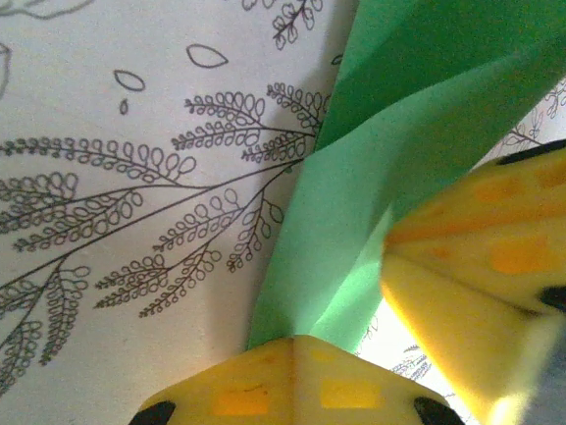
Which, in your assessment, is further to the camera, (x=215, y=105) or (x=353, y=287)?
(x=353, y=287)

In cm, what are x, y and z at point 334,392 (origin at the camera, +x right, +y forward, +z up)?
(1.0, 7.1, -3.4)

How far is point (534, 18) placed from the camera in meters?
0.095

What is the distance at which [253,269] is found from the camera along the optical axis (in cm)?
8.1

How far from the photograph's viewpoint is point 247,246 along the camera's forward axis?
0.078 metres

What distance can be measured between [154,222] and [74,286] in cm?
1.6

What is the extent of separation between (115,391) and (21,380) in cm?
1.6

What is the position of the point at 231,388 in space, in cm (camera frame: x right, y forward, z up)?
(-0.9, 7.0, -3.2)

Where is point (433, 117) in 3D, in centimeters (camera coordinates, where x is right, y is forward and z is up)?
(3.4, 8.6, 2.2)

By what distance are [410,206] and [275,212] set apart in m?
0.037

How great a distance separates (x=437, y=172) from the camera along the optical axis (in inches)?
3.70

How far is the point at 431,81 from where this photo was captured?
91 millimetres

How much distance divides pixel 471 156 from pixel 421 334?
0.151 ft

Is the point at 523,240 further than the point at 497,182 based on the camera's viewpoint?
No

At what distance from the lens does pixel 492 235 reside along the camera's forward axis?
0.073 m

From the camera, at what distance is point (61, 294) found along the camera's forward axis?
6.0 cm

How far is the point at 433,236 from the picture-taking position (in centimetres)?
8.2

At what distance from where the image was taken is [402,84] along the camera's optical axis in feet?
0.285

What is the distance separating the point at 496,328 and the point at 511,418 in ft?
0.066

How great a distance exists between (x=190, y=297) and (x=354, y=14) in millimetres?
66

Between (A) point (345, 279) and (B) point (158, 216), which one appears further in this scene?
(A) point (345, 279)
